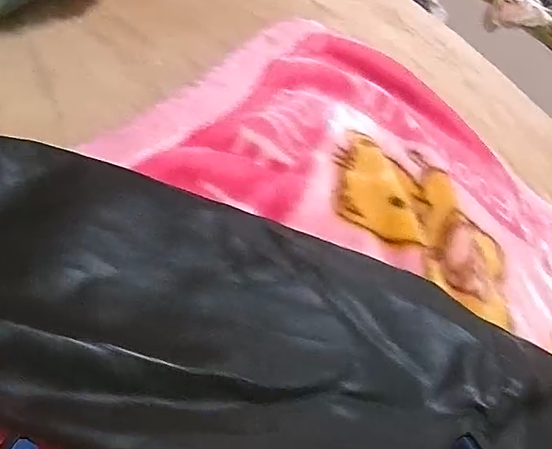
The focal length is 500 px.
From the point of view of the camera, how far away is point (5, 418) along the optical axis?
0.467ft

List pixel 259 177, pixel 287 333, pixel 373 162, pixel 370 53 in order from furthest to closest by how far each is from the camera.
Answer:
pixel 370 53 > pixel 373 162 > pixel 259 177 > pixel 287 333

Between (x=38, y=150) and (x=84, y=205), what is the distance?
4.6 cm

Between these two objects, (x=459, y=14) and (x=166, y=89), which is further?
(x=459, y=14)

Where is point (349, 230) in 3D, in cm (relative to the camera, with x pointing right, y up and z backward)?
(5.1, -0.4, -35.1)

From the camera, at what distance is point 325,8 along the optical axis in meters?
0.824

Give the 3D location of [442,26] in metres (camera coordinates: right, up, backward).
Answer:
(0.520, 0.631, -1.433)

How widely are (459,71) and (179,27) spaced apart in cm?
78.0

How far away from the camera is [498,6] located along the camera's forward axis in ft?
7.719

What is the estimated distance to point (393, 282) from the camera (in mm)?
296

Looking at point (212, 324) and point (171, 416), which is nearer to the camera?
point (171, 416)

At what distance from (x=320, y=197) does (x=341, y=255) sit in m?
0.077

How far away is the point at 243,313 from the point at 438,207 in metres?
0.281

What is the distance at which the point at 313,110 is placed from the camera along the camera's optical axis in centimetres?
44.6

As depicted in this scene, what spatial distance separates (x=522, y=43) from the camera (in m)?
2.426

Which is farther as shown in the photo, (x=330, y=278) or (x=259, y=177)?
(x=259, y=177)

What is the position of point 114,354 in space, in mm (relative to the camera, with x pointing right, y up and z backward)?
(-61, -48, -178)

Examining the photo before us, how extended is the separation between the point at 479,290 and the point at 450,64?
2.738 ft

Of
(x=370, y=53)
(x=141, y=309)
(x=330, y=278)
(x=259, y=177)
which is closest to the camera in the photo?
(x=141, y=309)

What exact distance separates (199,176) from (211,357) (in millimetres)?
146

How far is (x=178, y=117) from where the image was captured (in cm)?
35.2

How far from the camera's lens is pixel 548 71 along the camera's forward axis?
7.990 feet

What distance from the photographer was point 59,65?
35.1 centimetres
